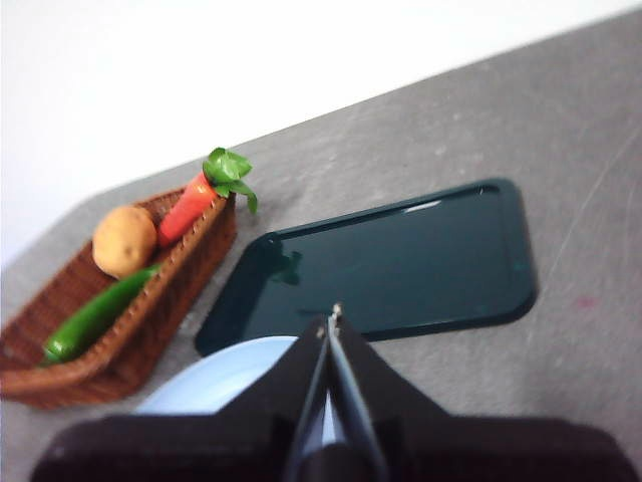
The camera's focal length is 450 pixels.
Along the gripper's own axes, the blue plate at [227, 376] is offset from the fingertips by 7 centimetres to the left, 14 centimetres down and 16 centimetres forward.
